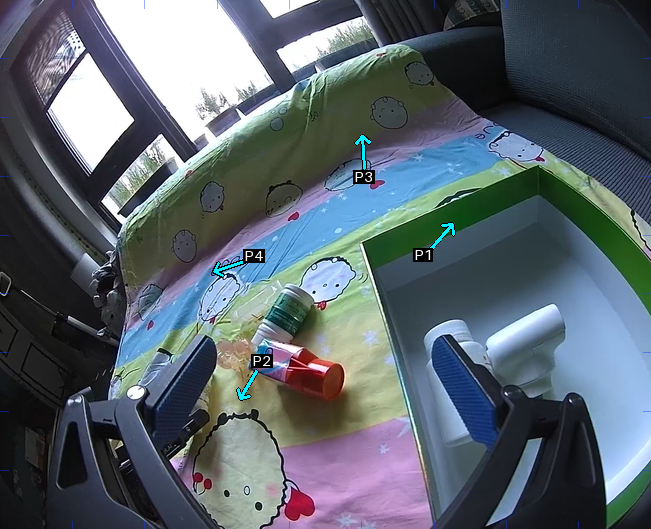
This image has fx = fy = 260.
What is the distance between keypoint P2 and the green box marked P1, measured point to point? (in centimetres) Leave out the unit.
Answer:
28.9
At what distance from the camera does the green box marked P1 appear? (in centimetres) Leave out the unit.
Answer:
21.1
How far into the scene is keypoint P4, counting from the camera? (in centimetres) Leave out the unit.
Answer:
48.2
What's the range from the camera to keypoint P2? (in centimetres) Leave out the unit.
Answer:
25.9
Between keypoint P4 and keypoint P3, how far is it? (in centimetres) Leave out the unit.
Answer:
40.9
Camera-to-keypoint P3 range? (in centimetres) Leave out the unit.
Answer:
49.4
